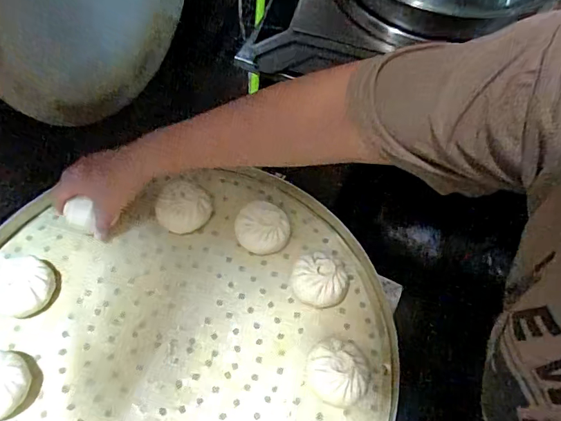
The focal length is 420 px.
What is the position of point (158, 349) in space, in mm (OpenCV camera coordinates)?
(-138, 157, 464)

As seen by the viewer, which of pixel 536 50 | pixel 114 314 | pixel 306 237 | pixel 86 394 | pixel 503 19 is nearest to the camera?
pixel 536 50

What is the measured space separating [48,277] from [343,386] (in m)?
0.34

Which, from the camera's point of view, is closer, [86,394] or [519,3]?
[86,394]

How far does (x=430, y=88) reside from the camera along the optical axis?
1.030ft

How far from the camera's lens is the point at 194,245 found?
537 mm

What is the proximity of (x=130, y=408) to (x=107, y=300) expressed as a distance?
126 millimetres

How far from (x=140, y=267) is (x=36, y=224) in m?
0.14

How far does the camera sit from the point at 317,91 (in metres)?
0.38

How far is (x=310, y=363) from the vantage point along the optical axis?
445mm

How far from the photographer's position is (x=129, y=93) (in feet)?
2.13

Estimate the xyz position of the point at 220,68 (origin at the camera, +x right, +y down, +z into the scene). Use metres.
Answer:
(-0.136, -0.316, 0.953)

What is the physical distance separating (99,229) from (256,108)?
0.24 metres

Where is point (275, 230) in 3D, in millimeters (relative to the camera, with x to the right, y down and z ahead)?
(-7, 25, 515)

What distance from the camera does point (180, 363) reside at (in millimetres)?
458

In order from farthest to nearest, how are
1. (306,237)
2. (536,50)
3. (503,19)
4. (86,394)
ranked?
(503,19), (306,237), (86,394), (536,50)

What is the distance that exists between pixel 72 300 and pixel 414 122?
41.3cm

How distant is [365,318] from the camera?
509mm

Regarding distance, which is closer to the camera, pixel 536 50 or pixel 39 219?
pixel 536 50

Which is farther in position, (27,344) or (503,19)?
(503,19)

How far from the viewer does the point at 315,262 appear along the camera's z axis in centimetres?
49.8

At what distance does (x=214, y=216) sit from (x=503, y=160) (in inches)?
14.30

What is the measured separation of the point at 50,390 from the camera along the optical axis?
43.0 cm
